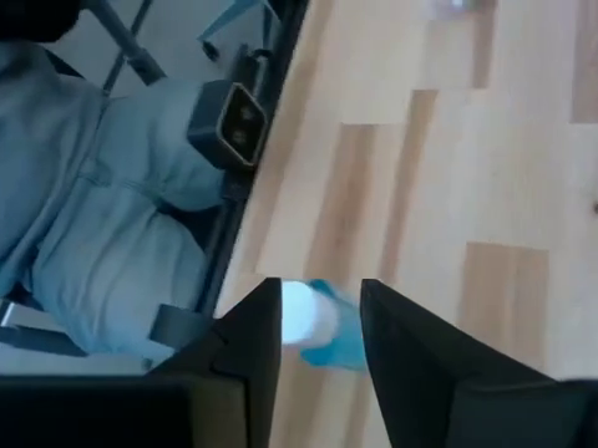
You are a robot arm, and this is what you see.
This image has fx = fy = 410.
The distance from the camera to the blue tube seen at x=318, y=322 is 5.8 inches.
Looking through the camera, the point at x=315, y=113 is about 11.3 inches away.
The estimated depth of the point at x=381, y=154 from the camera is 10.1 inches.
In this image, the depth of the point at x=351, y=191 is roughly 10.0 inches.
